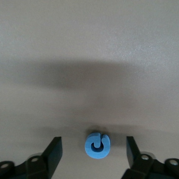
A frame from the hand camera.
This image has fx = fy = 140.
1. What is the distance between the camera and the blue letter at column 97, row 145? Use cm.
17.5 cm
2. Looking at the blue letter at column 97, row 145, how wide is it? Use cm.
3.1 cm
